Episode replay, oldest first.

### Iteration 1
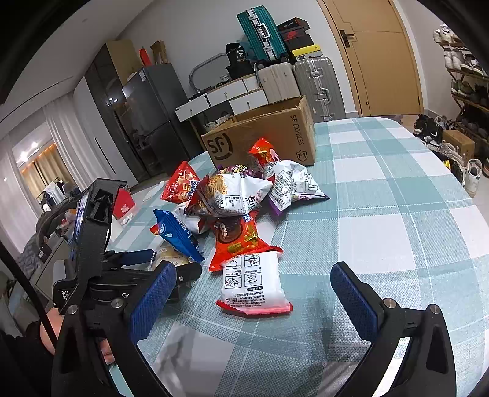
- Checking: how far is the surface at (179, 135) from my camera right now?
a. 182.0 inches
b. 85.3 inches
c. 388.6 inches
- b.

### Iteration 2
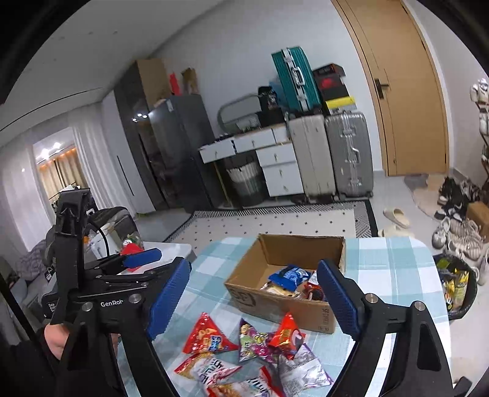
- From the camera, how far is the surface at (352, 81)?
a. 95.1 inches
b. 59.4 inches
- b.
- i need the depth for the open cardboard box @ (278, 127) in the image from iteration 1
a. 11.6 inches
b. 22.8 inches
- a.

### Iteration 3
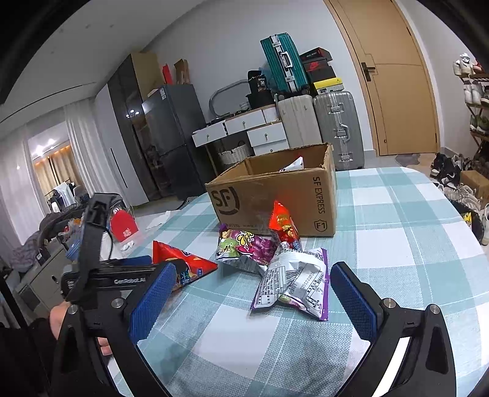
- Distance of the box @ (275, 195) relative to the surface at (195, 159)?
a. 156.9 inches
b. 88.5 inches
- b.
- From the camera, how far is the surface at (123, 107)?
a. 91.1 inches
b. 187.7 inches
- a.
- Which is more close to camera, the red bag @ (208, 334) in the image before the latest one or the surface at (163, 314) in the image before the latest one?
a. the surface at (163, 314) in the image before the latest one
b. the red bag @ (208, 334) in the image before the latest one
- a.
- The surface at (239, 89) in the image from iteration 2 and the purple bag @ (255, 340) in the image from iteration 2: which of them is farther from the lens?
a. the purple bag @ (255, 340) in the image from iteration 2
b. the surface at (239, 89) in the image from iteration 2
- b.
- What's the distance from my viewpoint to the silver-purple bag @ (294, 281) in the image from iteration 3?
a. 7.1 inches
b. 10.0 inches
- a.
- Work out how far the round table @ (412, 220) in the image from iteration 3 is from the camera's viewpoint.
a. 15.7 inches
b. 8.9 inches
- b.
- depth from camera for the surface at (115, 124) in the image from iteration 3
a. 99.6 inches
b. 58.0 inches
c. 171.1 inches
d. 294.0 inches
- a.
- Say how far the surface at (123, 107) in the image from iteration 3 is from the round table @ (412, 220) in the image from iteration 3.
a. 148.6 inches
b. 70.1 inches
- a.
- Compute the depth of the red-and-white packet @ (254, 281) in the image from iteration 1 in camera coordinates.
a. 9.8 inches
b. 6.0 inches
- b.
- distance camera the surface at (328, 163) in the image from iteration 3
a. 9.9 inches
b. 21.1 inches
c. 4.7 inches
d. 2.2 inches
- a.
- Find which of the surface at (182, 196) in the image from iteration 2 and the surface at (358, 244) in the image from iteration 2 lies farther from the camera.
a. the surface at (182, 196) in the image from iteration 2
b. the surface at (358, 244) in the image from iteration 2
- a.
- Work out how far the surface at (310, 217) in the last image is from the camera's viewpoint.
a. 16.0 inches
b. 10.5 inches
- b.
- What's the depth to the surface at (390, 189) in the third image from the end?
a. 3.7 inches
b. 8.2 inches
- b.
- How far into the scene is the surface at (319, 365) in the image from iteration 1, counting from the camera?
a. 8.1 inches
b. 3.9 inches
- b.
